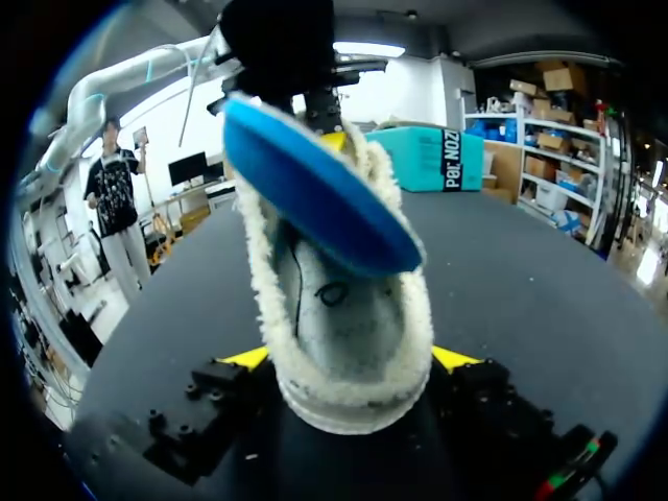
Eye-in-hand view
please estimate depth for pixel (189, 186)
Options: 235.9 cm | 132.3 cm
235.9 cm

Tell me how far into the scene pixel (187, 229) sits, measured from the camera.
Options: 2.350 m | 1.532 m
2.350 m

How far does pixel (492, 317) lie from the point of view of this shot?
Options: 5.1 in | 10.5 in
5.1 in

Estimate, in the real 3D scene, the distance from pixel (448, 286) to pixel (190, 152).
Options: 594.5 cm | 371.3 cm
371.3 cm

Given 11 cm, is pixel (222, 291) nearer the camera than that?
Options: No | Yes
No

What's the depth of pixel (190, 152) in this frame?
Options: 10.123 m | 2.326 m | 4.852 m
2.326 m

